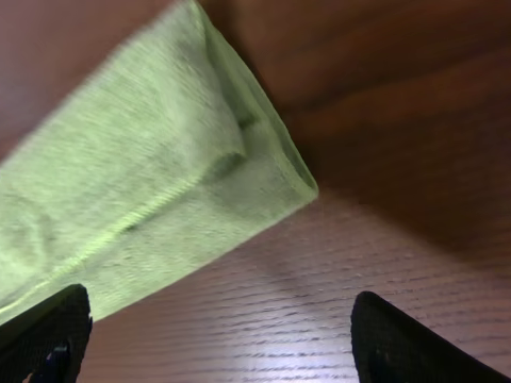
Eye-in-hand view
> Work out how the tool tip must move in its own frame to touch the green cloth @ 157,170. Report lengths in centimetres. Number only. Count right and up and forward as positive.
(-3.1, 0.9, 8.6)
